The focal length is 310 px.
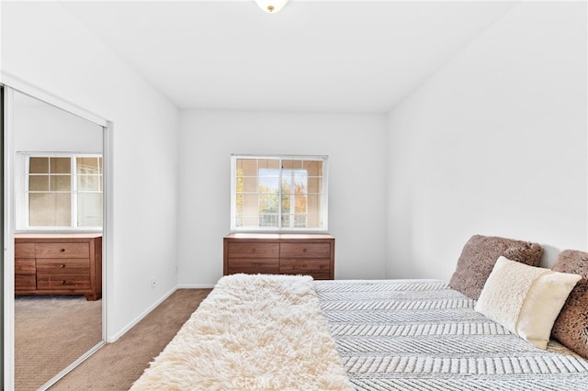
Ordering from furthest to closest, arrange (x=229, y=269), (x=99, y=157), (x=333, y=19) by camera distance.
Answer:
(x=229, y=269), (x=99, y=157), (x=333, y=19)

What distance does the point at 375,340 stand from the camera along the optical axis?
137 centimetres

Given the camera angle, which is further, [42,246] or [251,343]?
[42,246]

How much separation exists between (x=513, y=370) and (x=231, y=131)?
13.1 ft

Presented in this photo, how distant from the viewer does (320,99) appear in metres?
3.83

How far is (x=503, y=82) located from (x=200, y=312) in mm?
2451

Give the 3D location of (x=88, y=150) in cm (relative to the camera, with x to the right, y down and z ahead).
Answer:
(-165, -37, 247)

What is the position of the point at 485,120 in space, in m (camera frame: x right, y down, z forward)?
(1.44, -0.56, 2.31)

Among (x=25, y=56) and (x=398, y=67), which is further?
(x=398, y=67)

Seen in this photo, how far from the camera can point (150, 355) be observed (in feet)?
8.20

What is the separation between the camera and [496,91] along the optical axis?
86.6 inches

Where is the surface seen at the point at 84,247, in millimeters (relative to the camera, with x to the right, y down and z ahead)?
(-1650, 408, 2414)

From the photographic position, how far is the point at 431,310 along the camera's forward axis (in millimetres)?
1751

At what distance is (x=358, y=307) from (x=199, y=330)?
90cm

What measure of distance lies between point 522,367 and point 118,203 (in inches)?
118

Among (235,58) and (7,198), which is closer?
(7,198)

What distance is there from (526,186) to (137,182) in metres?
3.30

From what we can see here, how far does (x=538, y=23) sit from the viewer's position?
72.5 inches

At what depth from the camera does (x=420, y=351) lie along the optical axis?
1269mm

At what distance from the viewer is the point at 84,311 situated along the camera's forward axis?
8.04 ft

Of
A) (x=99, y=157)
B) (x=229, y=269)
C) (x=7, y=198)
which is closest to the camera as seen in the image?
(x=7, y=198)

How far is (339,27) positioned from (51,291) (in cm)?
275

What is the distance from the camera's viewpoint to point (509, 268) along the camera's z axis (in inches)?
66.3
